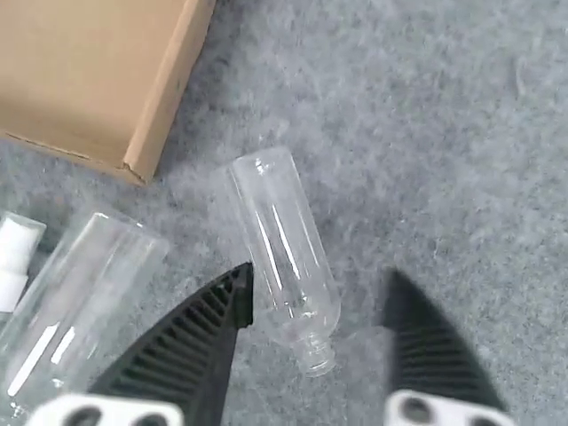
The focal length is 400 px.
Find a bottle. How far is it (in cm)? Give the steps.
Pixel: (296, 293)
Edge pixels: (268, 149), (309, 376)
Size in pixels = sqrt((309 - 268)^2 + (376 - 149)^2) = 231 px
Real size: about 13.2 cm
Depth = focal length * real size / size in pixels = 400 * 13.2 / 231 = 22.9 cm
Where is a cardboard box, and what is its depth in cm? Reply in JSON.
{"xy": [95, 70], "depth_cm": 21.3}
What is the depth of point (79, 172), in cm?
21.0
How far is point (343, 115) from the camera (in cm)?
24.5
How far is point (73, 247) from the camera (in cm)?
20.6
